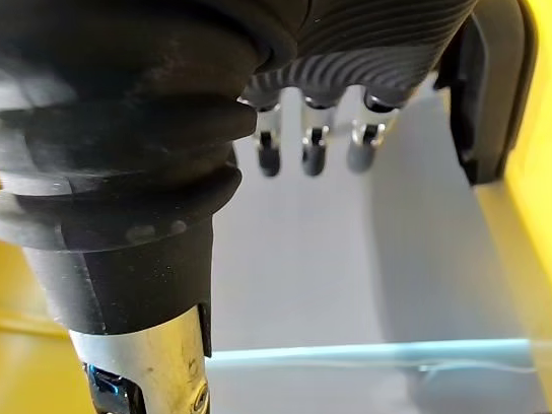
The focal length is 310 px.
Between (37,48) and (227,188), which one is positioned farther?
(227,188)

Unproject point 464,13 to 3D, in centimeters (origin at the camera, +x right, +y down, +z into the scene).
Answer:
(5.2, -5.4, 8.5)

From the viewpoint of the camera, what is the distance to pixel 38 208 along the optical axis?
5.6 cm

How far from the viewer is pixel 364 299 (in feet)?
2.068

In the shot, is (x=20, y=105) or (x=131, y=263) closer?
(x=20, y=105)

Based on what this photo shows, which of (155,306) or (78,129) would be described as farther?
(155,306)

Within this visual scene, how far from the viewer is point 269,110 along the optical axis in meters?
0.154

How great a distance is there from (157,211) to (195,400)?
0.255 feet

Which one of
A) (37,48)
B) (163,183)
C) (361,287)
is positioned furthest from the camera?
(361,287)

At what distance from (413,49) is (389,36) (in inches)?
0.66

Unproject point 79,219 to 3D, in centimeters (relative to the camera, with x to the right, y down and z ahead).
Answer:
(-3.6, 0.2, 5.6)

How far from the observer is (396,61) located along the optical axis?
107 millimetres

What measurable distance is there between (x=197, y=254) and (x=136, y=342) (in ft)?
0.094

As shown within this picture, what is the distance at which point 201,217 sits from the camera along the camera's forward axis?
7.0cm

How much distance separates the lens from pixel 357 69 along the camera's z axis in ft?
0.363

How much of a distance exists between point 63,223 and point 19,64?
1.09 inches

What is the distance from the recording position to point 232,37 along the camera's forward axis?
54 millimetres

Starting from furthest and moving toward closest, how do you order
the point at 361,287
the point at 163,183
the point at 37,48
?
1. the point at 361,287
2. the point at 163,183
3. the point at 37,48

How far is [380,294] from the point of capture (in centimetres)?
61.5

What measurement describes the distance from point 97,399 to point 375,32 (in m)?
0.129

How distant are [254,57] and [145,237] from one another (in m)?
0.043

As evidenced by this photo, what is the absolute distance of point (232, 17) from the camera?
50 millimetres

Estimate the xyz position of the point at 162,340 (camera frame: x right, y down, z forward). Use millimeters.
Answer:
(-31, 36, 83)
